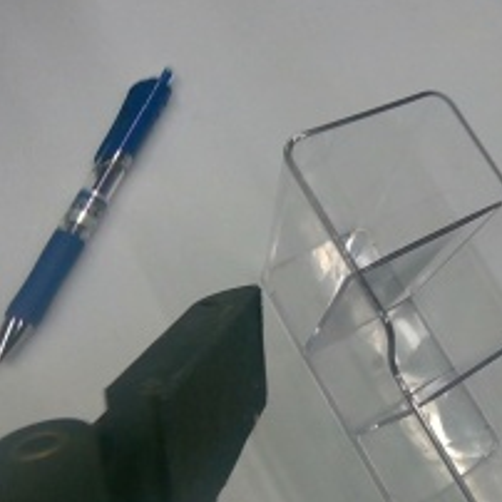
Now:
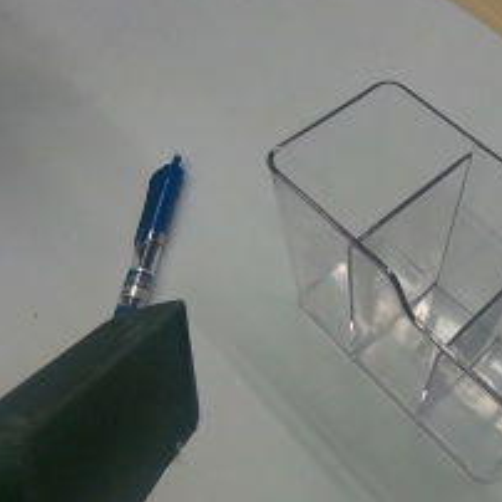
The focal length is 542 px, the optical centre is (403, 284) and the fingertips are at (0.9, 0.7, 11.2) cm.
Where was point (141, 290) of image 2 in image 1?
[90, 217]
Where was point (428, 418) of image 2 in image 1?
[365, 440]
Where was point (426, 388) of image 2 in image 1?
[375, 421]
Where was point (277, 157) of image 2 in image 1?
[297, 146]
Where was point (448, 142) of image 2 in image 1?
[481, 180]
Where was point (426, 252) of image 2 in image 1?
[414, 273]
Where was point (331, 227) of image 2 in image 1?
[335, 245]
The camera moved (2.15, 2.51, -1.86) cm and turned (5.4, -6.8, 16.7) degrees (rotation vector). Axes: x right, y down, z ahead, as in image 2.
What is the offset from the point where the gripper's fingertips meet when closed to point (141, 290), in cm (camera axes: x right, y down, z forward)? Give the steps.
Match in image 1: (90, 217)
Lens distortion: small
Without the rotation = (90, 217) rotated by (-5.4, 6.8, -16.7) degrees = (171, 348)
Shift in y = 348 − 290 = 58 px
Pixels from centre = 348 − 284 = 64 px
Depth = (focal length × move down − pixels from centre × move ahead) / shift = (542 × 2.51 − 64 × (-1.86)) / 58 = (1360.42 − (-119.04)) / 58 = 1479.46 / 58 = 25.5 cm
Right of the camera = (x − centre x) × depth / focal length = (141 − 403) × 25.5 / 542 = -12.3 cm
Down from the camera = (y − centre y) × depth / focal length = (290 − 284) × 25.5 / 542 = 0.3 cm
From the fingertips = (right, down, depth) − fingertips = (-12.3, 0.3, 25.5) − (0.9, 0.7, 11.2) = (-13.2, -0.4, 14.3) cm
Between the fingers? no
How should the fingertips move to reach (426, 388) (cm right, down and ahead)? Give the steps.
Match in image 1: (375, 421)
Lens distortion: small
Without the rotation = (375, 421) rotated by (-5.4, 6.8, -16.7) degrees = (488, 470)
Shift in y = 470 − 388 = 82 px
Pixels from centre = 470 − 284 = 186 px
Depth = (focal length × move down − pixels from centre × move ahead) / shift = (542 × 2.51 − 186 × (-1.86)) / 82 = (1360.42 − (-345.96)) / 82 = 1706.38 / 82 = 20.8 cm
Right of the camera = (x − centre x) × depth / focal length = (426 − 403) × 20.8 / 542 = 0.9 cm
Down from the camera = (y − centre y) × depth / focal length = (388 − 284) × 20.8 / 542 = 4.0 cm
From the fingertips = (right, down, depth) − fingertips = (0.9, 4.0, 20.8) − (0.9, 0.7, 11.2) = (0.0, 3.3, 9.6) cm
Between the fingers? no
